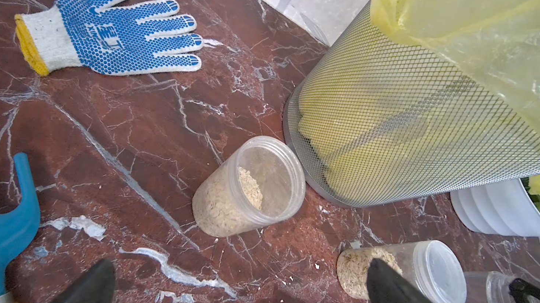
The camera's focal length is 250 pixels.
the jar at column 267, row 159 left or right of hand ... right
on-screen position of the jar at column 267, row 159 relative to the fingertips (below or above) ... above
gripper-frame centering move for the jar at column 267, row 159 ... 2.1 centimetres right and 2.6 centimetres down
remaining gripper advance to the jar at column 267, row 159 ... 11.6 centimetres
